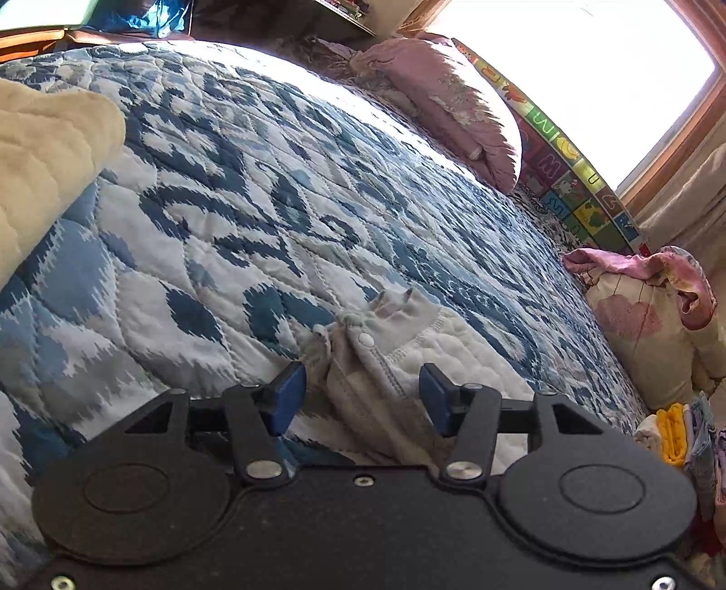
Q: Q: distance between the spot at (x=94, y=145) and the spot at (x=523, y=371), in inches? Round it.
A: 14in
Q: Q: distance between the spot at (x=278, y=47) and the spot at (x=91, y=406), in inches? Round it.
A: 62in
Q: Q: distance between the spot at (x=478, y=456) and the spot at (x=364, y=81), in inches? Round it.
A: 47in
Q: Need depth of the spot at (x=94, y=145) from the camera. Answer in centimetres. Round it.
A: 11cm
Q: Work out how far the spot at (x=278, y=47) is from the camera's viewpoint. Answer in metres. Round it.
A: 1.17m
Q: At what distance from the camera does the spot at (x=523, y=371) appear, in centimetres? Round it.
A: 29cm
